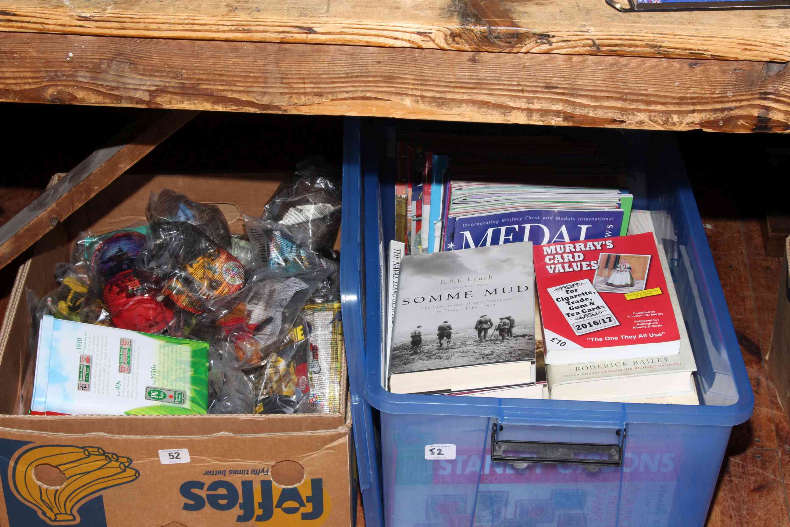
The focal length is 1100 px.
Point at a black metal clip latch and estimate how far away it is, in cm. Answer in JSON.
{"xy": [556, 453], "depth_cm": 111.1}
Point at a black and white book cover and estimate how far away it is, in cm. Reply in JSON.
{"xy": [464, 320], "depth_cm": 116.7}
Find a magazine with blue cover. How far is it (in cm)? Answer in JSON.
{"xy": [534, 227], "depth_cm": 128.6}
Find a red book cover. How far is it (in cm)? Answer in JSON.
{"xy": [605, 299], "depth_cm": 119.5}
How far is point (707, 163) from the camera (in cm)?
172.7
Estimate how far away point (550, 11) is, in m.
0.931
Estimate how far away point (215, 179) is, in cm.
147.0
